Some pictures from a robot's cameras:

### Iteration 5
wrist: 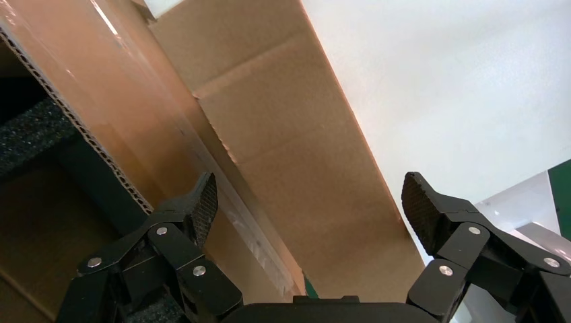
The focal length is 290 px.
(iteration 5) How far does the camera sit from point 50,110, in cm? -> 19.6cm

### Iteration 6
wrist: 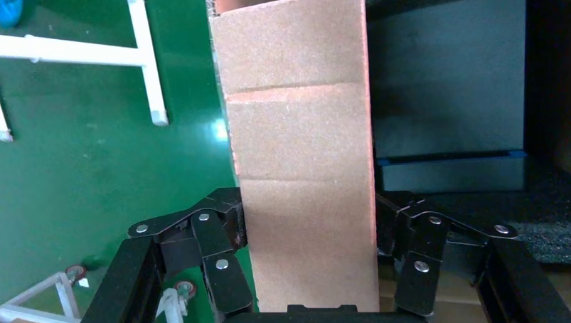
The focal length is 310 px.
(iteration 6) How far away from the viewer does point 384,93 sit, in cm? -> 39.5cm
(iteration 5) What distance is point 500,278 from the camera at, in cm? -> 9.8cm
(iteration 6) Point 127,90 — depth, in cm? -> 135.5cm
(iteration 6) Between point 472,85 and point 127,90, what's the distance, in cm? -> 136.8cm
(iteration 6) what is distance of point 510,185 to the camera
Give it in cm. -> 36.4cm
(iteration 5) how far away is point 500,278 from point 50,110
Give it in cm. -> 26.2cm
